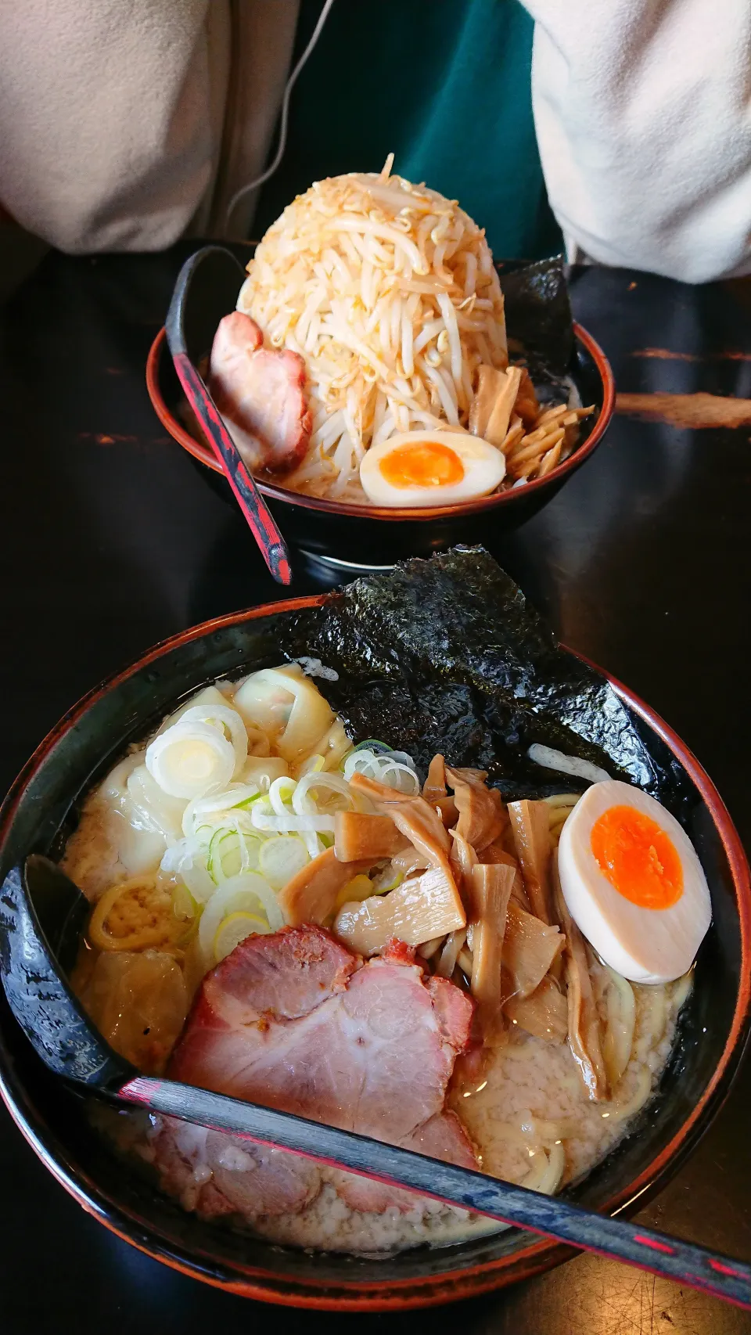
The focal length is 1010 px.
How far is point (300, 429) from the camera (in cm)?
40.8
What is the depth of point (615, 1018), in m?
0.29
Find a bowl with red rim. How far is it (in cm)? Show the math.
Position in the image: (382, 522)
Opposite edges: (170, 434), (558, 486)
Size in pixels = √((558 − 170)² + (486 − 434)²) = 391 px
Actual size ≈ 14.5 cm
Distance from the camera = focal length × actual size / size in pixels = 1010 × 14.5 / 391 = 37.5 cm
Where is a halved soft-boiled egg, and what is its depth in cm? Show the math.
Position in the image: (633, 884)
Opposite edges: (595, 785), (670, 980)
Size in pixels = √((670 − 595)² + (980 − 785)²) = 209 px
Actual size ≈ 6.1 cm
Distance from the camera = focal length × actual size / size in pixels = 1010 × 6.1 / 209 = 29.5 cm
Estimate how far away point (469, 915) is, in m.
0.28
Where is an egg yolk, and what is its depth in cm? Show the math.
Position in the image: (637, 858)
Opposite edges: (603, 812), (671, 904)
Size in pixels = √((671 − 603)² + (904 − 812)²) = 114 px
Actual size ≈ 3.4 cm
Distance from the camera = focal length × actual size / size in pixels = 1010 × 3.4 / 114 = 30.1 cm
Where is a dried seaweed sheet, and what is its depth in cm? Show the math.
Position in the image: (471, 680)
Opposite edges: (303, 612), (688, 788)
Size in pixels = √((688 − 303)² + (788 − 612)²) = 423 px
Actual size ≈ 14.0 cm
Distance from the camera = focal length × actual size / size in pixels = 1010 × 14.0 / 423 = 33.4 cm
